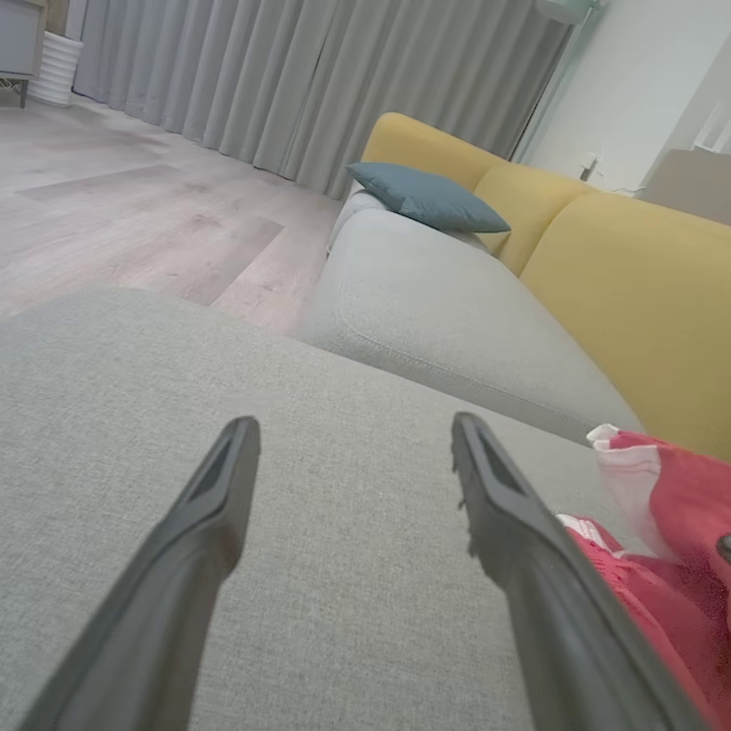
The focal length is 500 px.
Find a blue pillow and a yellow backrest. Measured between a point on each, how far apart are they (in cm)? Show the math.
Blue pillow: pixel (428, 199), depth ≈ 168.7 cm
Yellow backrest: pixel (718, 325), depth ≈ 78.0 cm
Gap across the image ≈ 63.2 cm
Depth gap = 168.7 − 78.0 = 90.7 cm
Straight-line distance = √(gap across the image² + depth gap²) = √(63.2² + 90.7²) = 110.5 cm
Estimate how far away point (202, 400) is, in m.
0.344
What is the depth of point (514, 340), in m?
0.803
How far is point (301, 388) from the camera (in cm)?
40.7
